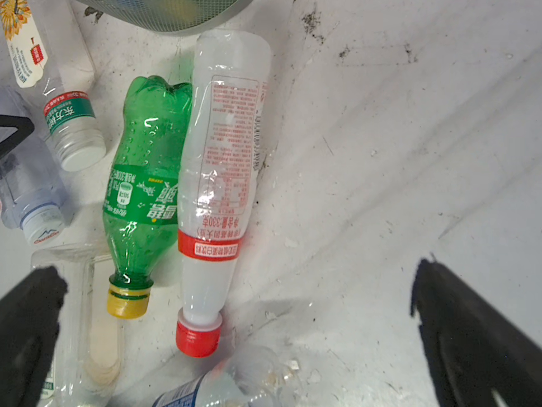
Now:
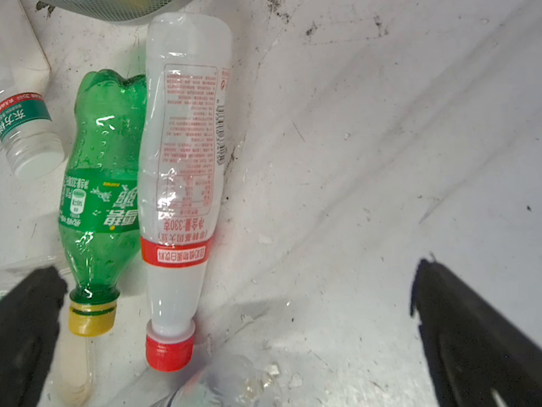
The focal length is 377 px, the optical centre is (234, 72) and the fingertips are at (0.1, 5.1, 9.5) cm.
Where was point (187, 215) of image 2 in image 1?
[224, 213]
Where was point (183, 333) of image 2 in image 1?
[211, 323]
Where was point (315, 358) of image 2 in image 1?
[334, 356]
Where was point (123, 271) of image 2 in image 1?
[157, 262]
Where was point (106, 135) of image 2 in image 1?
[153, 135]
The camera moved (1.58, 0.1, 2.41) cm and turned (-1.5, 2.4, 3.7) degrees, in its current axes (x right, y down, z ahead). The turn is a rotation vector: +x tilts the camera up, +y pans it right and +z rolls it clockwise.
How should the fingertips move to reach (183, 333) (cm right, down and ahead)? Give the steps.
Same point in image 1: (211, 323)
Lens distortion: small
With the camera's turn undone = (211, 323) rotated by (1.5, -2.4, -3.7) degrees = (211, 311)
Disparity in x = 211 − 183 = 28 px
Pixels from centre = 211 − 234 = -23 px
Depth = (focal length × move right − pixels from centre × move ahead) / disparity = (377 × 1.58 − (-23) × 2.41) / 28 = (595.66 − (-55.43)) / 28 = 651.09 / 28 = 23.3 cm
Right of the camera ≈ -3.1 cm
Down from the camera ≈ 15.2 cm
From the fingertips = (right, down, depth) − fingertips = (-3.1, 15.2, 23.3) − (0.1, 5.1, 9.5) = (-3.2, 10.1, 13.8) cm
Between the fingers? no
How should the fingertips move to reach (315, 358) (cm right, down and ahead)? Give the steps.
Same point in image 1: (334, 356)
Lens distortion: small
With the camera's turn undone = (334, 356) rotated by (1.5, -2.4, -3.7) degrees = (333, 332)
Disparity in y = 332 − 358 = -26 px
Pixels from centre = 332 − 72 = 260 px
Depth = (focal length × move down − pixels from centre × move ahead) / disparity = (377 × 0.1 − 260 × 2.41) / (-26) = (37.7 − 626.6) / (-26) = -588.9 / (-26) = 22.6 cm
Right of the camera ≈ 4.9 cm
Down from the camera ≈ 16.0 cm
From the fingertips = (right, down, depth) − fingertips = (4.9, 16.0, 22.6) − (0.1, 5.1, 9.5) = (4.8, 10.9, 13.1) cm
Between the fingers? no
